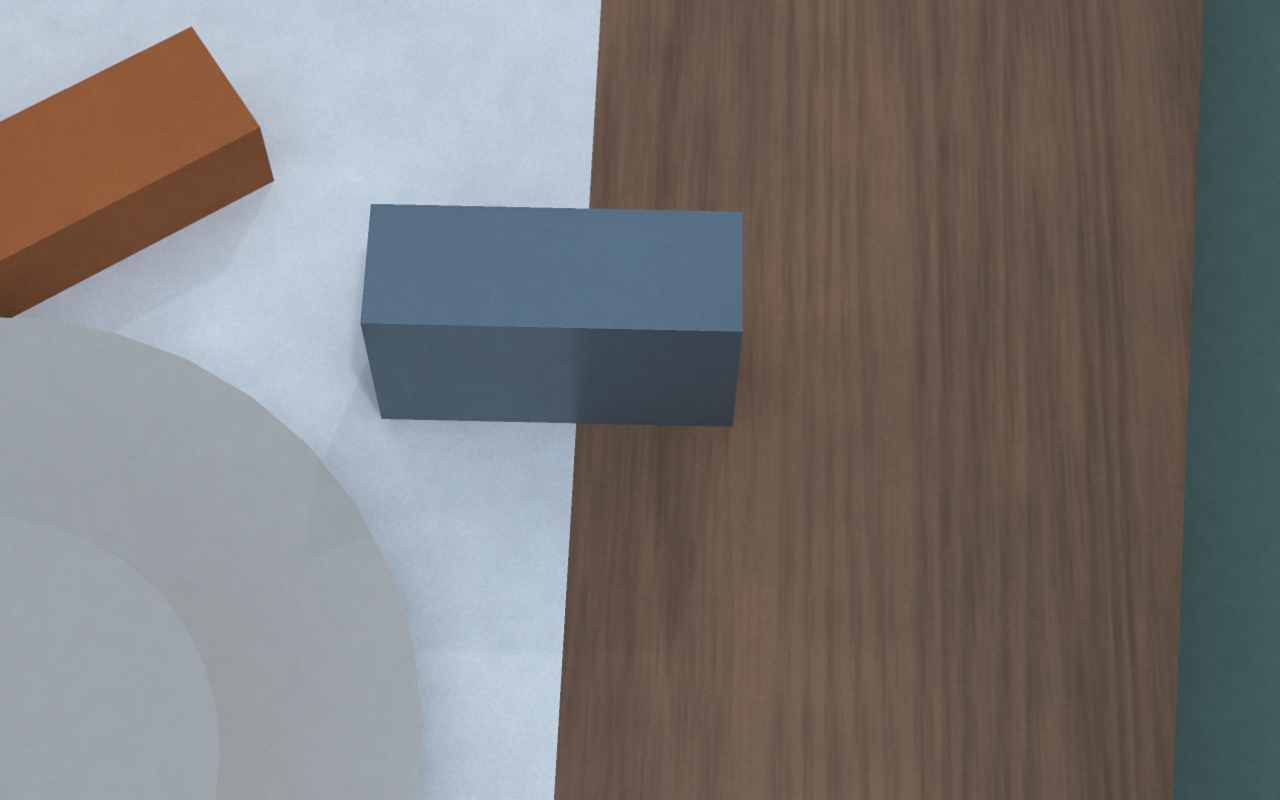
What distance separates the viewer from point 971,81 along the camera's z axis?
1.952ft

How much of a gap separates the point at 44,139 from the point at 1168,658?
30.4 cm

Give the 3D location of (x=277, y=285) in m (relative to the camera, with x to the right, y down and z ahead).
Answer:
(-0.093, -0.029, 0.566)

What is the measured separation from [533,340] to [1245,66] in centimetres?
18.6

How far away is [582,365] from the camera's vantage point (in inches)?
20.49

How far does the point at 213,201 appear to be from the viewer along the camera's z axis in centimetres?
57.1

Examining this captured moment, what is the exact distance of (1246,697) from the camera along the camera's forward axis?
0.45m

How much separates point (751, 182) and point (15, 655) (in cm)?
22.0

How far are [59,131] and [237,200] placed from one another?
0.159 feet

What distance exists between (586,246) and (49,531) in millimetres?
147

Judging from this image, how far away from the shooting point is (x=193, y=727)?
509 millimetres

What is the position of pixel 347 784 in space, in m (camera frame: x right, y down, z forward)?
(-0.065, 0.086, 0.493)

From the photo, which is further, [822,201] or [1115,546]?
[822,201]

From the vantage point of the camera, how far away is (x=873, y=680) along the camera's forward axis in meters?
0.52

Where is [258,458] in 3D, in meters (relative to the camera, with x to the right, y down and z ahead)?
(-0.091, 0.014, 0.527)

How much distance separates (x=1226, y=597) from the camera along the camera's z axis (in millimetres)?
479

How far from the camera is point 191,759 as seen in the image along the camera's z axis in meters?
0.51

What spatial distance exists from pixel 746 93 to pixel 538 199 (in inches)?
2.53

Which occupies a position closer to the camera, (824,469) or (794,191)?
(824,469)

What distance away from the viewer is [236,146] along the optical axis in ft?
1.83
